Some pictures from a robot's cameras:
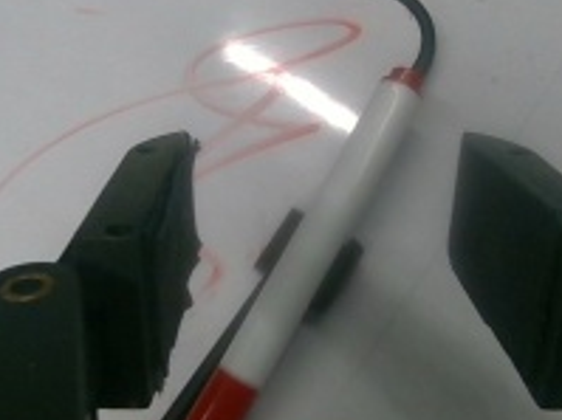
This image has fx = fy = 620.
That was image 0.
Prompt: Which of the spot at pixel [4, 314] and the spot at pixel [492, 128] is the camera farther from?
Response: spot at pixel [492, 128]

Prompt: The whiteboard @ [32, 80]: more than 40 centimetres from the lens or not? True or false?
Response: False

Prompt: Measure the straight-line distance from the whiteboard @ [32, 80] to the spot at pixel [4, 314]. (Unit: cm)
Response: 11.7

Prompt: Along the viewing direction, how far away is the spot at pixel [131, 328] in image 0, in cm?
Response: 7.7

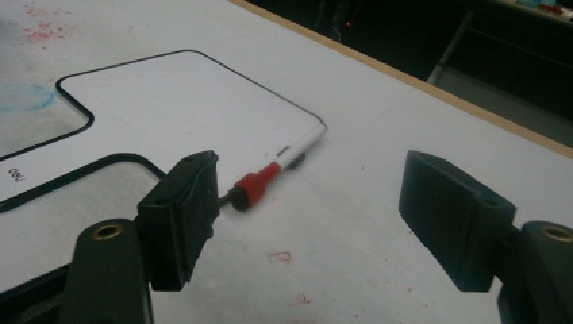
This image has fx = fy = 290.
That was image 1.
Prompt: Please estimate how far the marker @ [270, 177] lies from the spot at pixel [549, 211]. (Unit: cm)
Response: 26.0

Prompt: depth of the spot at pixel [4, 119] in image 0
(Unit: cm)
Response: 16.3

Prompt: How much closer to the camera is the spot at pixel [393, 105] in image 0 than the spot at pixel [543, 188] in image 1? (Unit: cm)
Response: 14.8

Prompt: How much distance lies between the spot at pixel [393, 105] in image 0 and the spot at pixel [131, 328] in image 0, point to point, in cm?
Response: 9.1

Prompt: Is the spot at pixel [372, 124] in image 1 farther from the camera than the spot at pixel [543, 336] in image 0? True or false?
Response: True

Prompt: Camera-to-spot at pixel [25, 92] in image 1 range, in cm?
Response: 24.5

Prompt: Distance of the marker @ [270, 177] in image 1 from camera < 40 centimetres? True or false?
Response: True

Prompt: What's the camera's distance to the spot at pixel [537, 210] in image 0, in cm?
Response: 8.0

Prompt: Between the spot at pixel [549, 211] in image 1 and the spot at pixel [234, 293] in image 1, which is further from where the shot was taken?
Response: spot at pixel [549, 211] in image 1

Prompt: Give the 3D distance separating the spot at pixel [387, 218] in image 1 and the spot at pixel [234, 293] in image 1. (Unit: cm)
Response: 12.5

